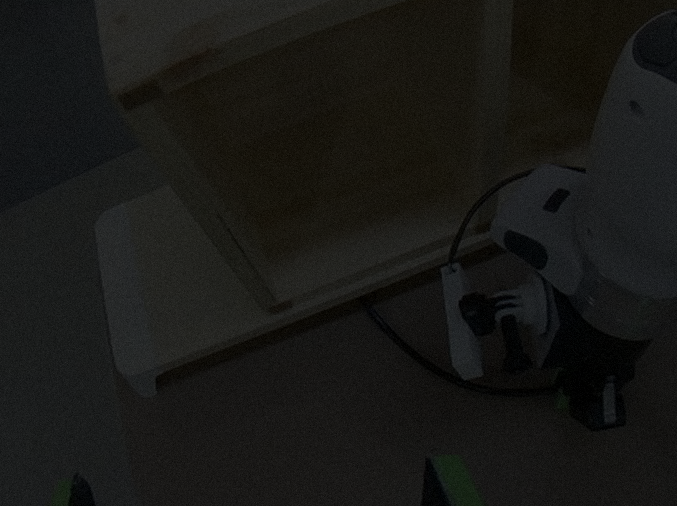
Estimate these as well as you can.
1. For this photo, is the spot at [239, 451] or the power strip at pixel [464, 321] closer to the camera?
It's the power strip at pixel [464, 321].
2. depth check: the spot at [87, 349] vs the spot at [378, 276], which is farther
The spot at [87, 349] sits farther back.
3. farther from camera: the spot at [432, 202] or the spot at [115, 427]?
My answer is the spot at [115, 427].
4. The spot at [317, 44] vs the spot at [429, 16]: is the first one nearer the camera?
nope
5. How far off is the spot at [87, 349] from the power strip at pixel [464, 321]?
It's about 1477 millimeters.
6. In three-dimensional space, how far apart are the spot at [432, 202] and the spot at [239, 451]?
About 280 millimeters.
